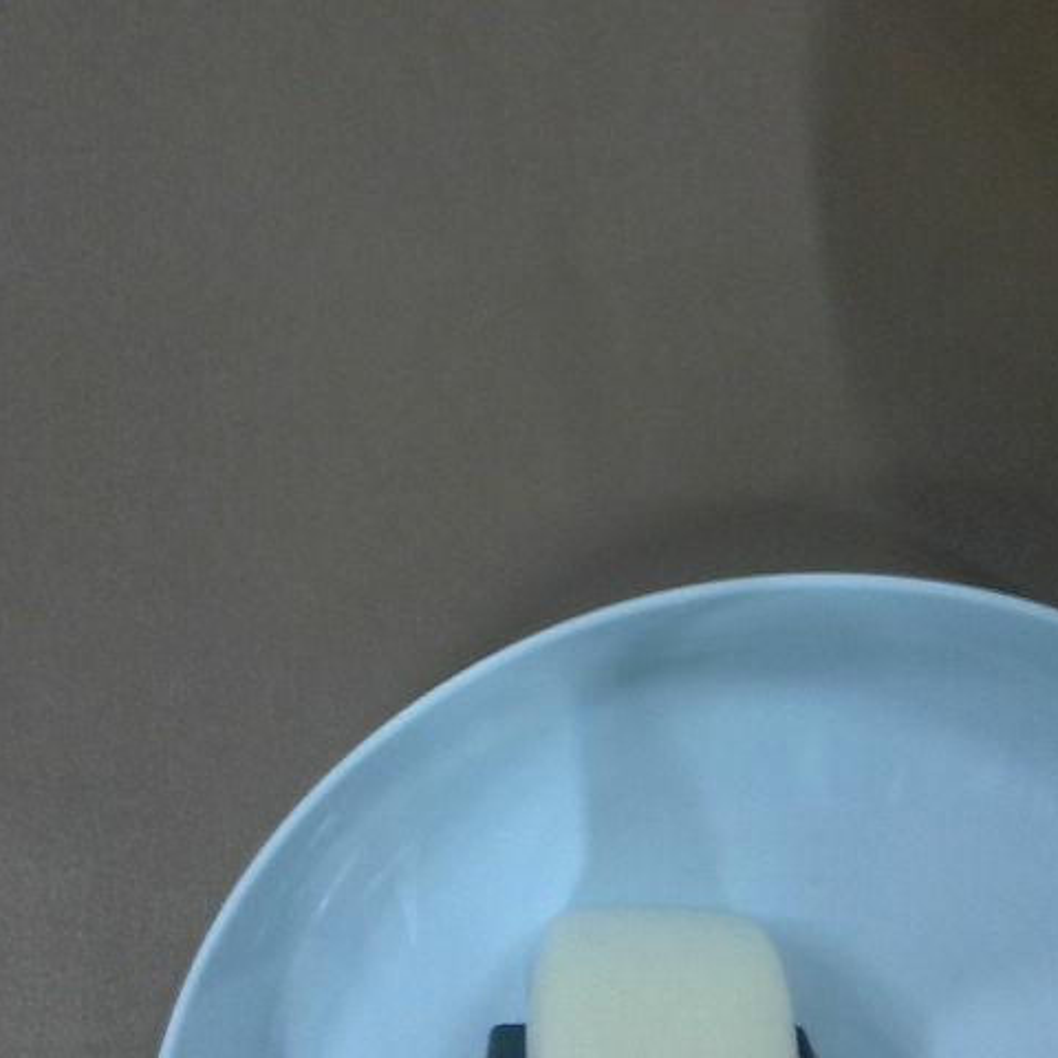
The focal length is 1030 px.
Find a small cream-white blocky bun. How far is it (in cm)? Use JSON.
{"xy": [664, 988], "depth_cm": 13.2}
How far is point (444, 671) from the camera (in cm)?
15.5
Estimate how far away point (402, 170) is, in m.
0.149
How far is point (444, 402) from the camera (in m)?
0.151
